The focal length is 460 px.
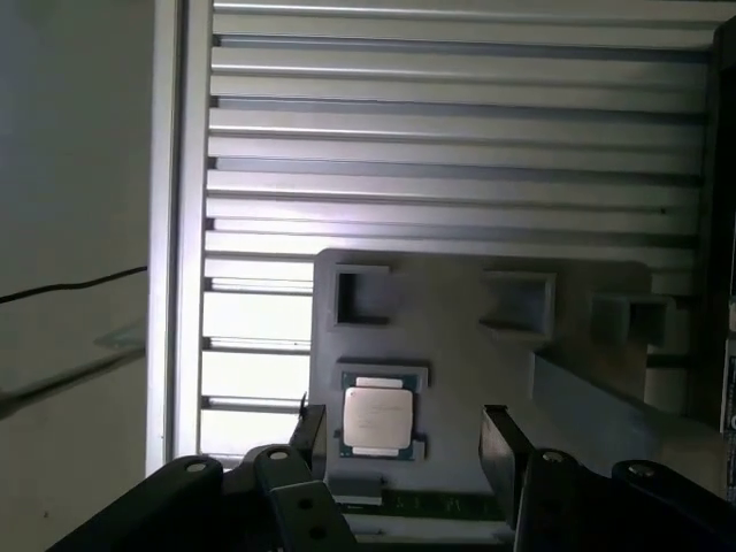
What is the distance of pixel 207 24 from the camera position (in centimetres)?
29.3

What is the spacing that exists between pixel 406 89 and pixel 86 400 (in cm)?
123.2

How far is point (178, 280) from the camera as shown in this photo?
302 mm

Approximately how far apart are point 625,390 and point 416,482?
14.8cm

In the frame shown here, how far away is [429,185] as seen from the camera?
0.29 metres

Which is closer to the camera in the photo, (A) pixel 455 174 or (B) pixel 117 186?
(A) pixel 455 174

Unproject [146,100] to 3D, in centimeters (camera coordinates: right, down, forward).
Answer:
(-56.2, -45.8, 113.9)

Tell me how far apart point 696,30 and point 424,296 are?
0.795ft

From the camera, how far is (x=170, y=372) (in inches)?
11.89

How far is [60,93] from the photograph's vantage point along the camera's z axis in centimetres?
114.2

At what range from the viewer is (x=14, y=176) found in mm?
1152

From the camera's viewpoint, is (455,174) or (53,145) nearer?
(455,174)

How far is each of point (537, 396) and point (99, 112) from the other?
4.171 feet

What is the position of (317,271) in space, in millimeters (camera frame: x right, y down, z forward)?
(-33, -6, 292)

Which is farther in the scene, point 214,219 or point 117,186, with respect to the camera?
point 117,186

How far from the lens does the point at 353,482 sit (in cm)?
29.0

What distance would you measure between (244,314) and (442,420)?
0.15 meters

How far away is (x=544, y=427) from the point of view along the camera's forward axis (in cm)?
29.3

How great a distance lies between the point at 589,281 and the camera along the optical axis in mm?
290

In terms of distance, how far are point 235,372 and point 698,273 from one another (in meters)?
0.31

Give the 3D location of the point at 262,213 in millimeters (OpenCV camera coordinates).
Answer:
(-70, -45, 297)
